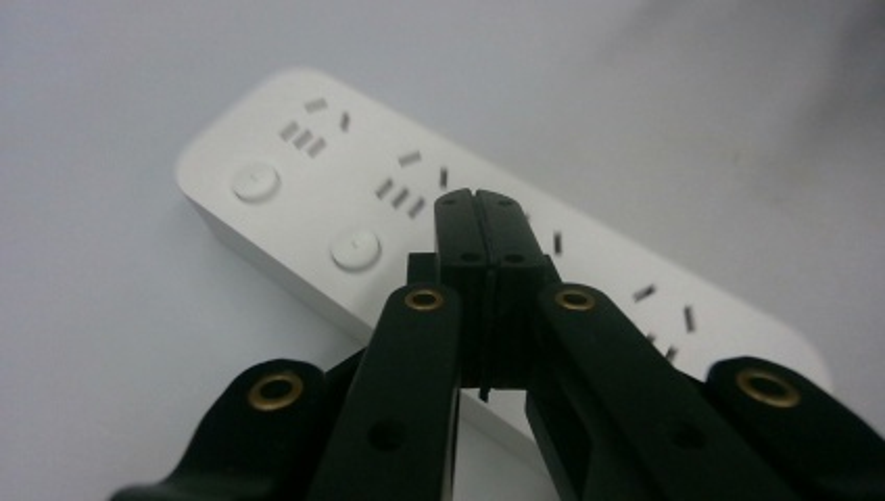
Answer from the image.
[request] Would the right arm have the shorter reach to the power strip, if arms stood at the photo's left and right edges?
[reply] no
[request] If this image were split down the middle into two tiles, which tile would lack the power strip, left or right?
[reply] right
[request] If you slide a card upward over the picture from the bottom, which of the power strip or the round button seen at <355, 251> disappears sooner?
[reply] the round button
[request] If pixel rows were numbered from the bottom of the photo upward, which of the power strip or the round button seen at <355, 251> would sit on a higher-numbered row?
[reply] the power strip
